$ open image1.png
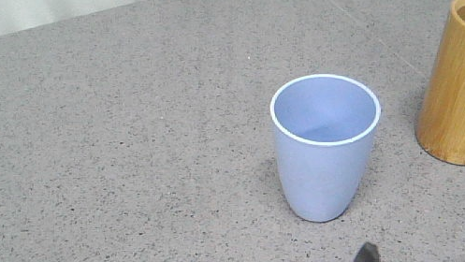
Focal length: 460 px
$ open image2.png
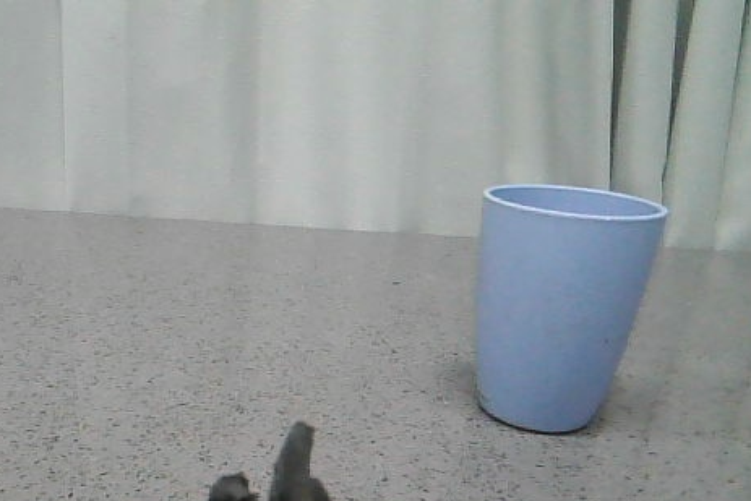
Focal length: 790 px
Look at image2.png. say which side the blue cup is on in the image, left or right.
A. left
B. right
B
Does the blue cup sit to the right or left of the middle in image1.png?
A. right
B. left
A
